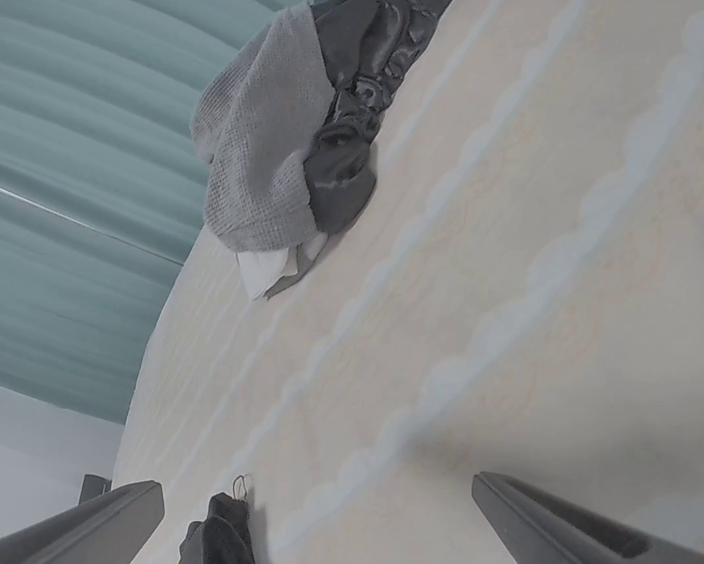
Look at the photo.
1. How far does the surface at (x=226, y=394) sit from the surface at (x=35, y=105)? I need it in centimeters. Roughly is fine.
approx. 161 centimeters
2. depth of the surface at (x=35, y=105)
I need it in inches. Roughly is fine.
approx. 38 inches
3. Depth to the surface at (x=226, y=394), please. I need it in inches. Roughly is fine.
approx. 12 inches
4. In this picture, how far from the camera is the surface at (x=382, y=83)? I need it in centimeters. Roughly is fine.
approx. 26 centimeters
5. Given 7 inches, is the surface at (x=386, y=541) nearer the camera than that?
yes
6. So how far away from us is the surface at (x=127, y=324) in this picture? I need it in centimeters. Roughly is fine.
approx. 169 centimeters
